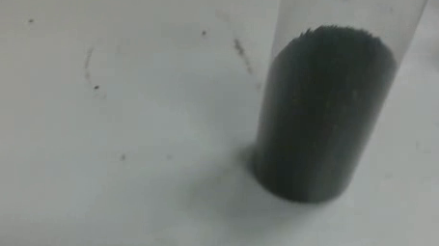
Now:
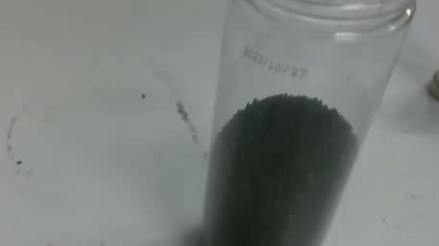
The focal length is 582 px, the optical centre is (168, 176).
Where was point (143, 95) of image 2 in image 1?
[203, 32]
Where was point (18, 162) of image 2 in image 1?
[96, 87]
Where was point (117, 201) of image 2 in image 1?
[180, 122]
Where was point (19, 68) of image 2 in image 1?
[92, 6]
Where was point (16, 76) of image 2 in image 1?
[90, 13]
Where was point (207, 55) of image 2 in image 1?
out of view
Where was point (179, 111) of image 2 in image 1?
[236, 47]
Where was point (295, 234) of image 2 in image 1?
[338, 145]
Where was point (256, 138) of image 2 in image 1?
[310, 56]
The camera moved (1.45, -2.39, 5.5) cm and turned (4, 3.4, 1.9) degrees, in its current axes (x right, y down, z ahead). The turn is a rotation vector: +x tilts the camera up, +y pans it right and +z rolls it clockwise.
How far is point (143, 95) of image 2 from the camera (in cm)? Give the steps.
In image 1: (203, 32)
Lens distortion: small
Corrected for the turn = (203, 32) rotated by (-4, -3.4, -1.9) degrees = (164, 74)
Parallax in x = 164 − 143 = 21 px
Pixels from centre = 164 − 168 = -4 px
Depth = (focal length × move right − pixels from centre × move ahead) / parallax = (582 × 1.45 − (-4) × 5.5) / 21 = (843.9 − (-22)) / 21 = 865.9 / 21 = 41.2 cm
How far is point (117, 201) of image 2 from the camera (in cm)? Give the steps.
In image 1: (180, 122)
Lens distortion: small
Corrected for the turn = (180, 122) rotated by (-4, -3.4, -1.9) degrees = (144, 163)
Parallax in y = 163 − 201 = -38 px
Pixels from centre = 163 − 176 = -13 px
Depth = (focal length × move down − pixels from centre × move ahead) / parallax = (582 × (-2.39) − (-13) × 5.5) / (-38) = (-1390.98 − (-71.5)) / (-38) = -1319.48 / (-38) = 34.7 cm
